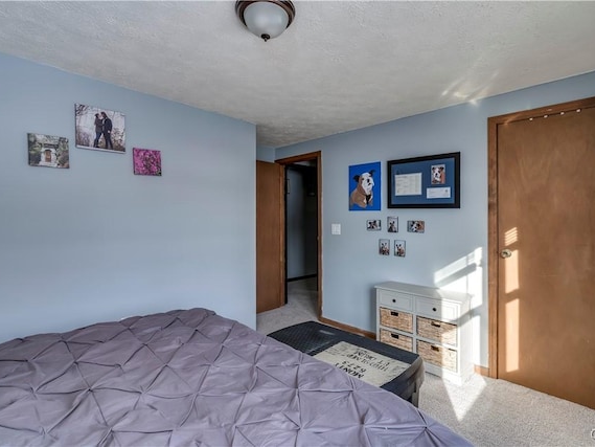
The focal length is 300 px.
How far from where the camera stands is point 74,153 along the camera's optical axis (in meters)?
2.11

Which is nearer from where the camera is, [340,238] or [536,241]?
[536,241]

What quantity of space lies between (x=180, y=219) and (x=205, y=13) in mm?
1659

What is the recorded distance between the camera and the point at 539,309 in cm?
233

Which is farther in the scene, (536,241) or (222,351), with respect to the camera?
(536,241)

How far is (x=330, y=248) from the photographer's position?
151 inches

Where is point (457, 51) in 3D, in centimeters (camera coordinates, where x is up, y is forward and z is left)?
(103, 181, -96)

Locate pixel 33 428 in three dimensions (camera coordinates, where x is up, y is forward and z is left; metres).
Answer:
(-0.62, 0.92, 0.80)

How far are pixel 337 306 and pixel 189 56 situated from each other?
9.99 feet

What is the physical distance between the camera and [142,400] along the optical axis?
106 centimetres

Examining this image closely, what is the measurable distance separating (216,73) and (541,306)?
2.97m

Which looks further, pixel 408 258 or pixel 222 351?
pixel 408 258

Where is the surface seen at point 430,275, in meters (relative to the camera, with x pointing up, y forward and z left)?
(-0.51, 2.93, -1.29)

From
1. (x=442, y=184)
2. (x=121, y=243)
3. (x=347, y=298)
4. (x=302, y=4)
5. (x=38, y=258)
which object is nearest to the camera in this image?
(x=302, y=4)

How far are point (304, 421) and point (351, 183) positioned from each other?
9.55ft

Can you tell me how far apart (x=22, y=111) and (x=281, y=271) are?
133 inches

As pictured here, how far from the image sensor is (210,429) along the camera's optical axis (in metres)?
0.92

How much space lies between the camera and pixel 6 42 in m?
1.74

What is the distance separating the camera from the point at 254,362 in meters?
1.36

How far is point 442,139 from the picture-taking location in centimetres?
283

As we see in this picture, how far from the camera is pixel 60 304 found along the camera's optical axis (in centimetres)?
203

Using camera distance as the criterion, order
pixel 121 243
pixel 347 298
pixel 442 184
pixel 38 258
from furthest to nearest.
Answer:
pixel 347 298, pixel 442 184, pixel 121 243, pixel 38 258

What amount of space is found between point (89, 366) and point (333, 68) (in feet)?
7.01
